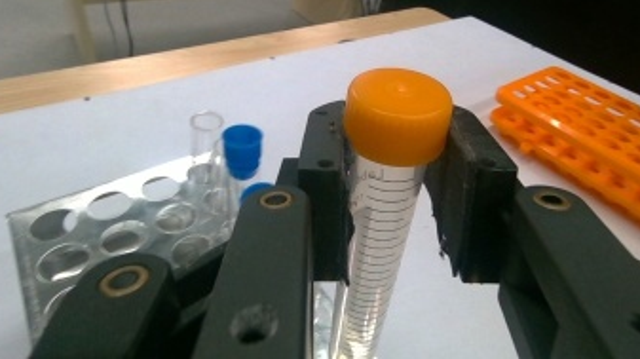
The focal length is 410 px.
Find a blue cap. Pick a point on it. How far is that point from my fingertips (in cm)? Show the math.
Where the fingertips would meet: at (382, 138), depth ~ 11.2 cm
Blue cap: at (240, 135), depth ~ 16.7 cm
Forward = object depth - fingertip depth = 16.7 - 11.2 = 5.5 cm
Right of the fingertips ~ -5.2 cm
Down from the fingertips ~ 0.0 cm
Distance = sqrt(forward**2 + right**2 + down**2) = sqrt(5.5**2 + (-5.2)**2 + 0.0**2) = 7.6 cm
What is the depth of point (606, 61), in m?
1.099
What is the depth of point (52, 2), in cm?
211.6
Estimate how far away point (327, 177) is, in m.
0.078
